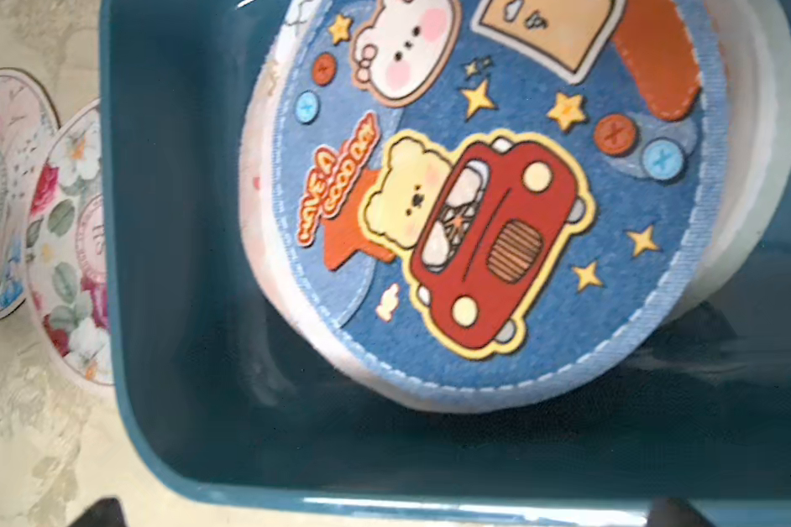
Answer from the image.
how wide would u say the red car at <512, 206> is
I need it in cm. 4.9
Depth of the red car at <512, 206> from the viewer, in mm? 208
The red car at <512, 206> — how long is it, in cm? 7.9
